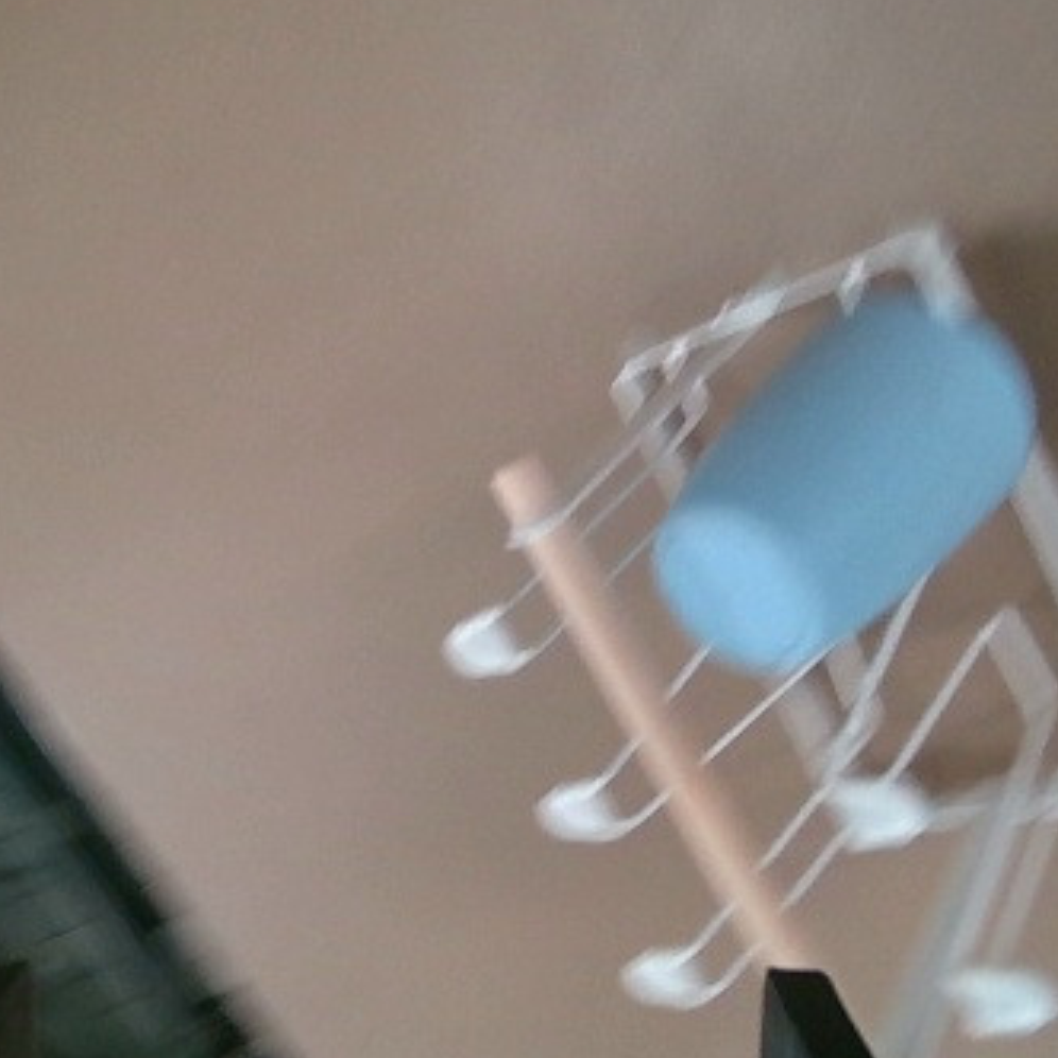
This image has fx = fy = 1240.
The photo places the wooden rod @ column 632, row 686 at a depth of 34.6 cm.
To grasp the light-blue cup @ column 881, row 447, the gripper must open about 6.8 cm.
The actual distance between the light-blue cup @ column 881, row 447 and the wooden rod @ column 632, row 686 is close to 9.3 cm.
